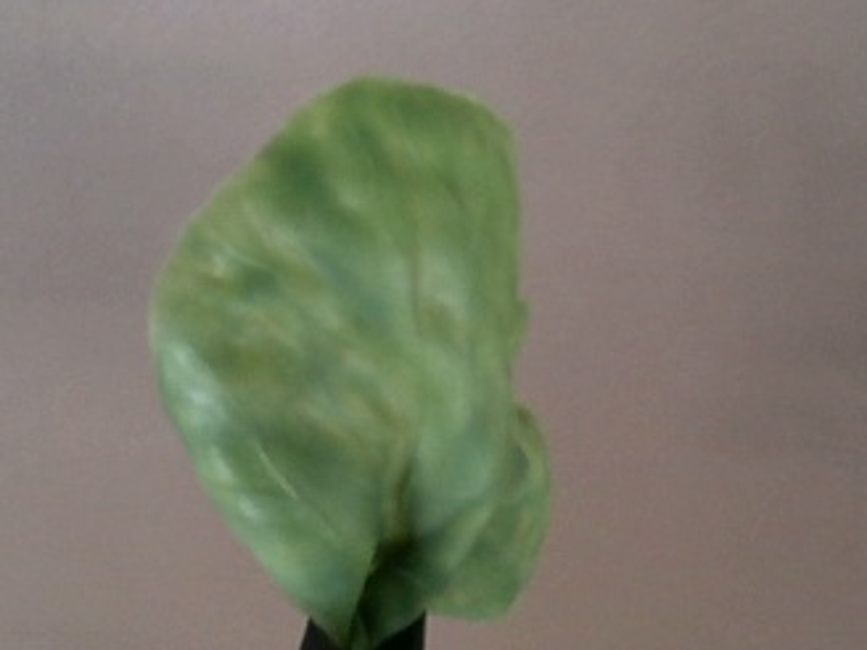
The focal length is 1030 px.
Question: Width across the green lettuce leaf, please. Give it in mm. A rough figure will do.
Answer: 44 mm

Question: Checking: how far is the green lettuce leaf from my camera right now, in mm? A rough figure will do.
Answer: 124 mm

